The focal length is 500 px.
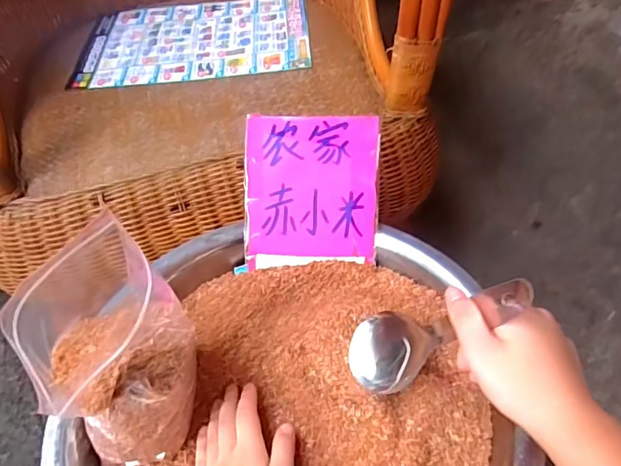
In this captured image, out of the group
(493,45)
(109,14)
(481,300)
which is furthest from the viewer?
(493,45)

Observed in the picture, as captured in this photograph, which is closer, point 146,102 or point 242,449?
point 242,449

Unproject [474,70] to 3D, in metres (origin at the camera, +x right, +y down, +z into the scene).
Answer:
(0.511, -0.504, 1.558)

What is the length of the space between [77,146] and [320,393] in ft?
1.709

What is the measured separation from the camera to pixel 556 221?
107.2 cm

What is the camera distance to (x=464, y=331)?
1.103 ft

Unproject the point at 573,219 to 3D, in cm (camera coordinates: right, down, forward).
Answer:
(55.7, -2.9, 106.0)

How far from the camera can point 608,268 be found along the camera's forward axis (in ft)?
3.205

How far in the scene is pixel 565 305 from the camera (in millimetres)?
877

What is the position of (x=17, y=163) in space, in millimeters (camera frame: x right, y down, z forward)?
(-429, -102, 732)

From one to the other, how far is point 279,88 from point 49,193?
375 millimetres

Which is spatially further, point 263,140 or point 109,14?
point 109,14

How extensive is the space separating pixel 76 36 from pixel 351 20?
1.789 feet

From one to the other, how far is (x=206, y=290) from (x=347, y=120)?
24.8 cm

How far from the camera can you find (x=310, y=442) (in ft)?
1.445

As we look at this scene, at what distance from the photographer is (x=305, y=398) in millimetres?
474

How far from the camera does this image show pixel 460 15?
1.767 metres

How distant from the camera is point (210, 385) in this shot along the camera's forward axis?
479 mm

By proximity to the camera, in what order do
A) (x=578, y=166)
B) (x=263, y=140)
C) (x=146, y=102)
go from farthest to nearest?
(x=578, y=166), (x=146, y=102), (x=263, y=140)

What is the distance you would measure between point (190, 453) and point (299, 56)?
2.164 feet

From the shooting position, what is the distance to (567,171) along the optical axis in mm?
1150

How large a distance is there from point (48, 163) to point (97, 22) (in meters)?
0.457

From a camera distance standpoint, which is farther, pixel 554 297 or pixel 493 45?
pixel 493 45
